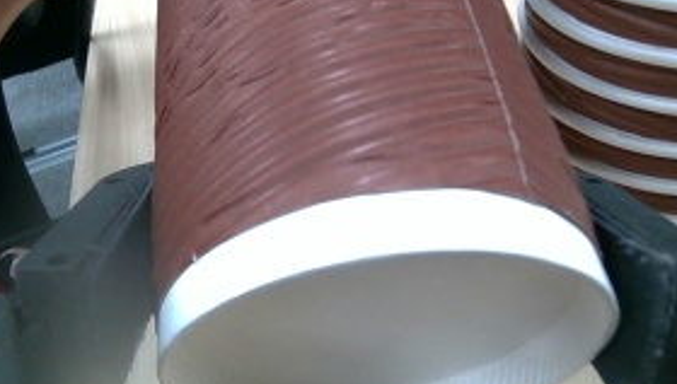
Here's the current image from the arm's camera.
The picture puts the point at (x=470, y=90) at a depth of 2.4 inches.
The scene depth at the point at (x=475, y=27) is 2.7 inches.
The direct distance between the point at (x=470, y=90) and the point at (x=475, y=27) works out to 0.5 inches.
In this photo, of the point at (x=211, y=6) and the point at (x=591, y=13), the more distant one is the point at (x=591, y=13).
